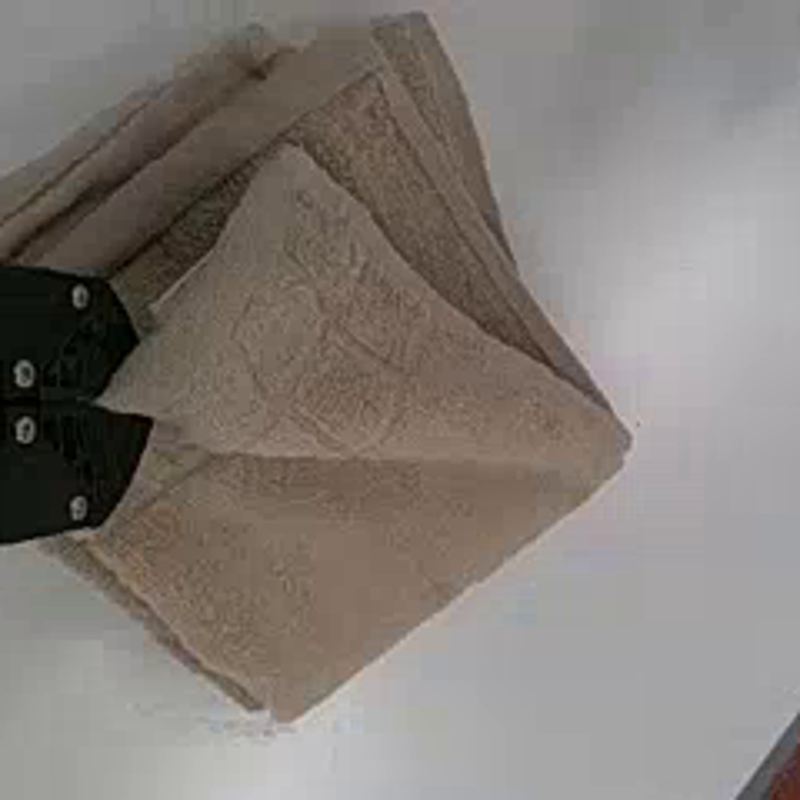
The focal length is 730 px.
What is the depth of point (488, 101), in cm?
27.9
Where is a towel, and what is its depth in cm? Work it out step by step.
Pixel: (428, 485)
Edges: (142, 96), (412, 628)
Apparent size = sqrt((412 - 142)^2 + (628 - 96)^2) = 597 px
Real size: about 21.1 cm
Depth = focal length * real size / apparent size = 730 * 21.1 / 597 = 25.8 cm
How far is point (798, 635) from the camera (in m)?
0.422
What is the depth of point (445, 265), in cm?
26.7
